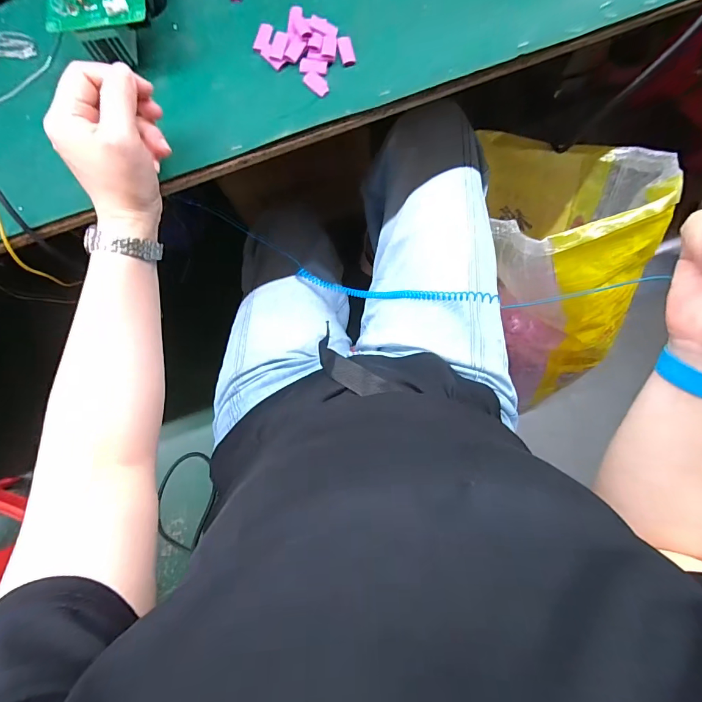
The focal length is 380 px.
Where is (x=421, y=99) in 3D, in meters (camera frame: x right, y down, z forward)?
(0.065, -0.233, 0.349)

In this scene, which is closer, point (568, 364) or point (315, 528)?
point (315, 528)

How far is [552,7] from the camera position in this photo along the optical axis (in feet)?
1.12

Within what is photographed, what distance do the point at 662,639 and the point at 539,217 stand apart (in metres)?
0.72

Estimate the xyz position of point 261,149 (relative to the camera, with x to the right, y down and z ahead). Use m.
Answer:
(-0.081, -0.184, 0.342)

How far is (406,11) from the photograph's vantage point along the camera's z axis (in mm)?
354

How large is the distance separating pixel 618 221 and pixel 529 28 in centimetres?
22.7

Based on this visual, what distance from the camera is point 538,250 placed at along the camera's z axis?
48.5 cm

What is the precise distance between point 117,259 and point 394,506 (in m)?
0.27

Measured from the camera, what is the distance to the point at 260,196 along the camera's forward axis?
34.23 inches

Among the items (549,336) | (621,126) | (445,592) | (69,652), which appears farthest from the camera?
(621,126)

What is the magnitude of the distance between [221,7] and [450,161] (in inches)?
11.13

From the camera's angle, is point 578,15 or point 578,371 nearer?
point 578,15

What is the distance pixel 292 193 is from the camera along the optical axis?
0.89m

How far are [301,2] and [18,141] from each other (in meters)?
0.29

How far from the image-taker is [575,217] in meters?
0.65

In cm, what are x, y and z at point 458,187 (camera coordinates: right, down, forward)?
(12.9, -19.6, 45.2)

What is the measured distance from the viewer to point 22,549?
0.24 m

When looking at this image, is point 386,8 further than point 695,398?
Yes

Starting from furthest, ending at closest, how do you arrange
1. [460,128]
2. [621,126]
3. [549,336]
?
[621,126] → [549,336] → [460,128]

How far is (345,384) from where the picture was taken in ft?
1.20

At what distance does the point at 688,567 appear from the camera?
29.7 centimetres

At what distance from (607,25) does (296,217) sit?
0.68 meters
